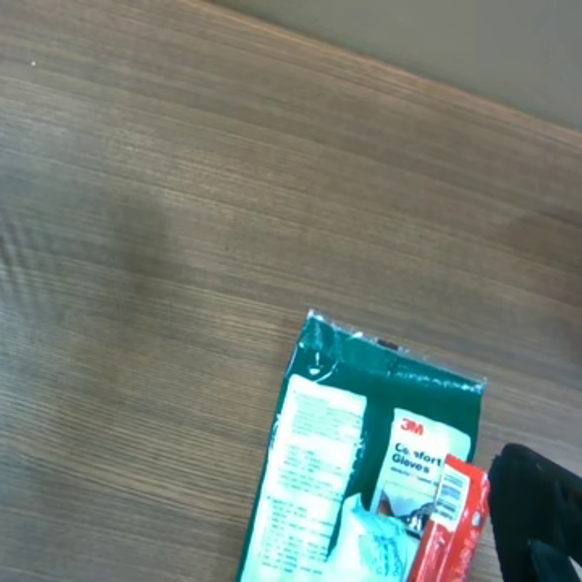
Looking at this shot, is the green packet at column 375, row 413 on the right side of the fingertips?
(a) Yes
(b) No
(a)
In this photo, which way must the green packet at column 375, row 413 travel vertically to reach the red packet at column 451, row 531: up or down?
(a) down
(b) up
(a)
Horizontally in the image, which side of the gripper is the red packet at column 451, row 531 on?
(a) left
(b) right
(b)
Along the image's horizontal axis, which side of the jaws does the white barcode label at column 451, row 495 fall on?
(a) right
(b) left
(a)
